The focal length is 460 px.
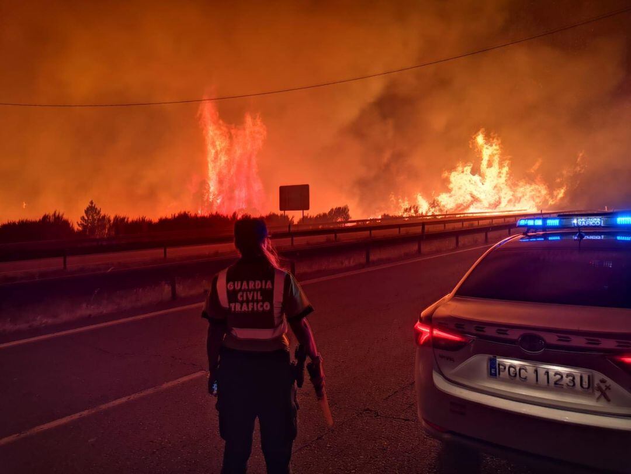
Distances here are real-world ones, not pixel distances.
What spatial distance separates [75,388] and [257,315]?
3502 millimetres

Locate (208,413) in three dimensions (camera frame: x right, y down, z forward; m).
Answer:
(-0.98, 1.62, 4.25)

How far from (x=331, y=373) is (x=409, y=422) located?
142 centimetres

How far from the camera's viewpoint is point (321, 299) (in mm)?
9711

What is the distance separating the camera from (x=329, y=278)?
12.6m

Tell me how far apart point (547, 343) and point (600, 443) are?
1.73 feet

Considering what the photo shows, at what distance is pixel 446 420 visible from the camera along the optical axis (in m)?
2.83

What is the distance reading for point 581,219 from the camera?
156 inches

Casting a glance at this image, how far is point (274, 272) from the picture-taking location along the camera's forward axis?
258cm

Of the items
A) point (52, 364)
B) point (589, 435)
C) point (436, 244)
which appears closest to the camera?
point (589, 435)

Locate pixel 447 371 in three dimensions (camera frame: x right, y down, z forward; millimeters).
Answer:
(816, 830, 2854)

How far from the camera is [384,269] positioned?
14469mm

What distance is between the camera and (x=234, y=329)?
2580mm

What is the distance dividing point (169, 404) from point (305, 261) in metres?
9.40

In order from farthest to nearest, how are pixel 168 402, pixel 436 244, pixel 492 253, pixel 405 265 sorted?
1. pixel 436 244
2. pixel 405 265
3. pixel 168 402
4. pixel 492 253

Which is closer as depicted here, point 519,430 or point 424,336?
point 519,430

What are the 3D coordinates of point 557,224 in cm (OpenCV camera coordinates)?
(208, -11, 398)

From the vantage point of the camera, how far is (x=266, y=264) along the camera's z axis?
8.58 ft

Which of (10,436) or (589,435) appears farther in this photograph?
(10,436)

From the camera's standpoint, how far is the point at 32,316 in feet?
25.5

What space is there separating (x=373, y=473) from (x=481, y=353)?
3.89 feet

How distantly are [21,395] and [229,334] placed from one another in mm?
3510

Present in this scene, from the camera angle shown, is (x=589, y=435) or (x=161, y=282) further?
(x=161, y=282)
